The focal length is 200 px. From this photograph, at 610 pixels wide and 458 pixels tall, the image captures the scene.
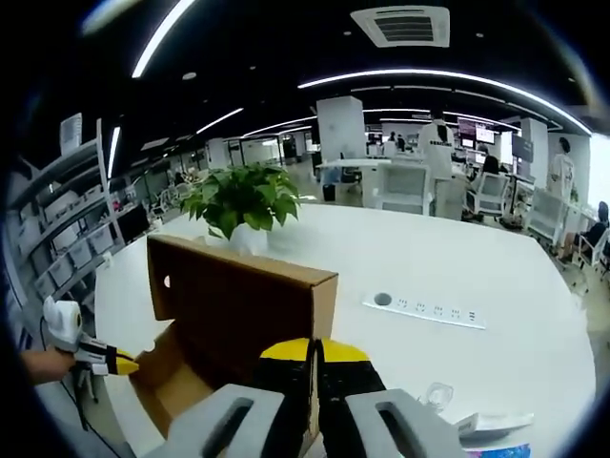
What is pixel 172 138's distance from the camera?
4.313 meters

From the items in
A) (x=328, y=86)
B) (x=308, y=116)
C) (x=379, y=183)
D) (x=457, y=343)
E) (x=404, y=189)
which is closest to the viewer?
(x=457, y=343)

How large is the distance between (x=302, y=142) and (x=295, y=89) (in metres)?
1.732

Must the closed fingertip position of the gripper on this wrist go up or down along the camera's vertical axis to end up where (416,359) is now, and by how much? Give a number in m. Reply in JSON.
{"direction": "down", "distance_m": 0.138}

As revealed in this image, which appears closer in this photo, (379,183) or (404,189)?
(404,189)

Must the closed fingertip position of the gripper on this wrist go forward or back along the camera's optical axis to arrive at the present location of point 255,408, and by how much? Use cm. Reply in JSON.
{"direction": "back", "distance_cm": 8.1}

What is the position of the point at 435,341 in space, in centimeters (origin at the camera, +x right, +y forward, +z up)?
(22.2, 29.3, -17.7)

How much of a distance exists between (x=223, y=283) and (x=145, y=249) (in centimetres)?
112.7

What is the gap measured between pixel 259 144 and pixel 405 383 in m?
6.127

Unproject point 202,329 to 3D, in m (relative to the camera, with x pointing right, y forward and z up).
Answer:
(-0.166, 0.246, -0.125)

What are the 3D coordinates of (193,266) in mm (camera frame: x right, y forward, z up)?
(-153, 220, -27)

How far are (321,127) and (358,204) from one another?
2659 mm

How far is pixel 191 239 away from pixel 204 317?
82.9 centimetres

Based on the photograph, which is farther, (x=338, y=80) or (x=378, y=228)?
(x=338, y=80)

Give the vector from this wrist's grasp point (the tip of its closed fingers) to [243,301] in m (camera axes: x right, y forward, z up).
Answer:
(-0.081, 0.056, 0.000)

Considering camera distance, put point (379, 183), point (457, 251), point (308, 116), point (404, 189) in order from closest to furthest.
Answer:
point (457, 251)
point (404, 189)
point (379, 183)
point (308, 116)

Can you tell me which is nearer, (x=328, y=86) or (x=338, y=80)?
(x=338, y=80)

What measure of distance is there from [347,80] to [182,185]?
4.976 metres

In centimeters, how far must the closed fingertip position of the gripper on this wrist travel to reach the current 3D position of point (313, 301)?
3.6

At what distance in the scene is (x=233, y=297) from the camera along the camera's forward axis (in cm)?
18.9

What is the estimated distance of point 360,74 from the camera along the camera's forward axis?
278.9cm

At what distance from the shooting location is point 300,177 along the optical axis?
5.163 meters

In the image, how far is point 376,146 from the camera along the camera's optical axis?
189.17 inches

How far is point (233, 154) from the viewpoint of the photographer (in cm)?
520.1

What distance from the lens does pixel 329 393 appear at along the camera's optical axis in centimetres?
5.7

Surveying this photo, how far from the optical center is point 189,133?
14.576ft

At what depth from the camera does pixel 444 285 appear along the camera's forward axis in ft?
1.363
